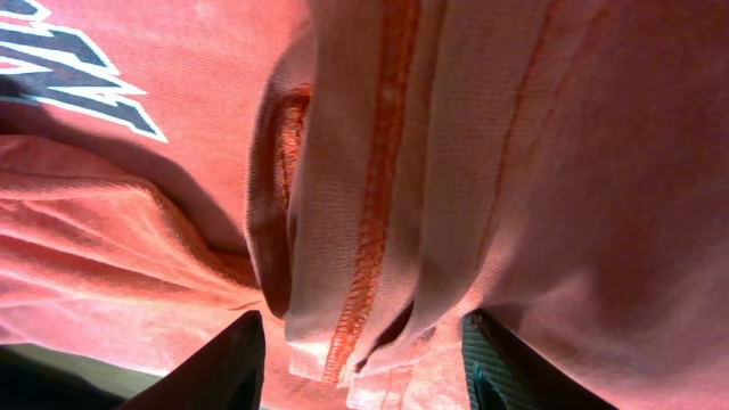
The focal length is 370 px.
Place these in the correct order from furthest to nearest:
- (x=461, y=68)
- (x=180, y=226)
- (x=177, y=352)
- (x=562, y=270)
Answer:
1. (x=177, y=352)
2. (x=180, y=226)
3. (x=562, y=270)
4. (x=461, y=68)

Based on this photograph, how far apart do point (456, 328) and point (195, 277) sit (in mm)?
82

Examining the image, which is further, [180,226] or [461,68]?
[180,226]

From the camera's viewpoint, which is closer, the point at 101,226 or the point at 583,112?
the point at 583,112

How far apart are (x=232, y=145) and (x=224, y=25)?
0.029 m

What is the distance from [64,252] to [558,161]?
159 mm

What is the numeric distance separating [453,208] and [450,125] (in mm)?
18

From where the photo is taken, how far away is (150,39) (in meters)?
0.078

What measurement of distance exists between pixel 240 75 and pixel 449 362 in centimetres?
10.2

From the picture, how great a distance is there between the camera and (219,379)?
2.73 inches

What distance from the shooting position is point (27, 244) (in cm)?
13.2

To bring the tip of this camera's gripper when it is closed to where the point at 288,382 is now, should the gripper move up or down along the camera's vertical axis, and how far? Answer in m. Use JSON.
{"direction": "down", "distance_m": 0.040}

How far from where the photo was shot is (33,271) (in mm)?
136

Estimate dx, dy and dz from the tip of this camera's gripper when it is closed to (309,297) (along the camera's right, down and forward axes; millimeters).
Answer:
(-12, -12, -7)

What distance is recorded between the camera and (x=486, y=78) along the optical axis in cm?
6.2

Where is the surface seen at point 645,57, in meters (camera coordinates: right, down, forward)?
(0.047, -0.024, 0.060)

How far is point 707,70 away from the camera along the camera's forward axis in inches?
2.32

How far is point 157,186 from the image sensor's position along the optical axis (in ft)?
0.350

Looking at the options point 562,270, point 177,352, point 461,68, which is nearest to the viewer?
point 461,68

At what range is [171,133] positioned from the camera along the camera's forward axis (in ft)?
0.312

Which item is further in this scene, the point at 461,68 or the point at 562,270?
the point at 562,270

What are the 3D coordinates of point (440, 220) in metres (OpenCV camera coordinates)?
(0.016, 0.004, 0.077)

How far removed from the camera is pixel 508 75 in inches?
2.48

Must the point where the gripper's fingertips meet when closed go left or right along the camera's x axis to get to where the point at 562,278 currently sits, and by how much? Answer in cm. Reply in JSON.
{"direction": "right", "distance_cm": 4.8}

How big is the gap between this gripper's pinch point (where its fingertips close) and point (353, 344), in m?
0.006

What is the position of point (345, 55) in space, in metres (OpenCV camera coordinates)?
(-0.003, -0.026, 0.064)

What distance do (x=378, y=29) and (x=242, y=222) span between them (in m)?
0.069
